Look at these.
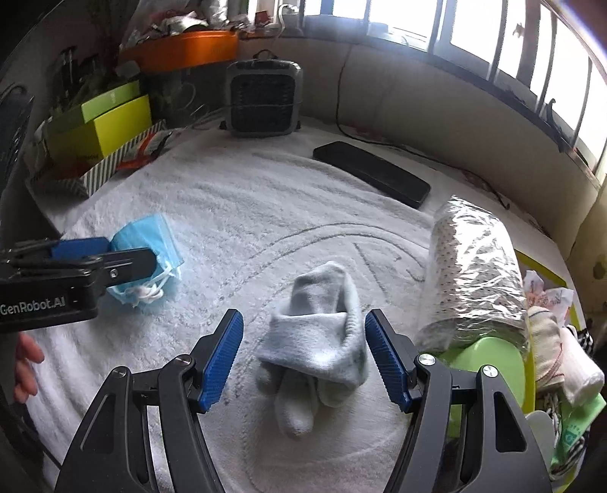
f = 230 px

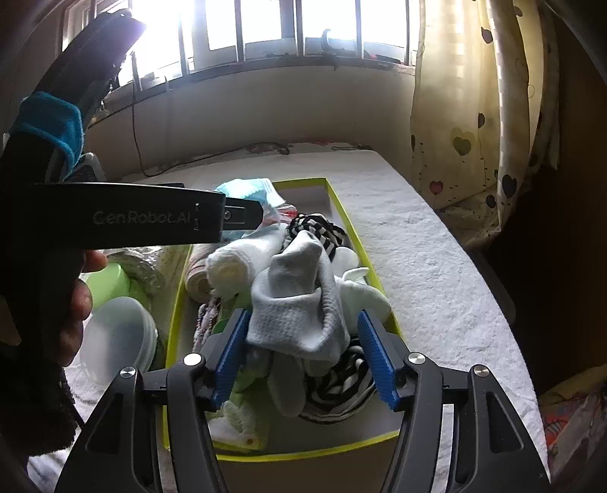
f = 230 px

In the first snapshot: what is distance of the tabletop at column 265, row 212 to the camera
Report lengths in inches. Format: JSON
{"result_in": 8}
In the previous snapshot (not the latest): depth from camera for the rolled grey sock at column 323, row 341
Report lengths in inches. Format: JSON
{"result_in": 4}
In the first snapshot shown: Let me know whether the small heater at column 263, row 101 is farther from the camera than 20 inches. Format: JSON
{"result": false}
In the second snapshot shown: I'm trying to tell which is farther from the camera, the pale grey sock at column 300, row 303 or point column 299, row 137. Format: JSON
{"result": "point column 299, row 137"}
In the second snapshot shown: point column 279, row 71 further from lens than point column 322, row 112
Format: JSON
{"result": false}
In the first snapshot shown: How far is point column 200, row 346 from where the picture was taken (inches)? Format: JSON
{"result_in": 3}
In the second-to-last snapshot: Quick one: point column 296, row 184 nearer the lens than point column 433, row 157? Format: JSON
{"result": true}
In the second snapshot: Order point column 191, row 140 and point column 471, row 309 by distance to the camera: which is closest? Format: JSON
{"result": "point column 471, row 309"}
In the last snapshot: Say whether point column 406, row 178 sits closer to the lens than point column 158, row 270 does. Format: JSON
{"result": false}
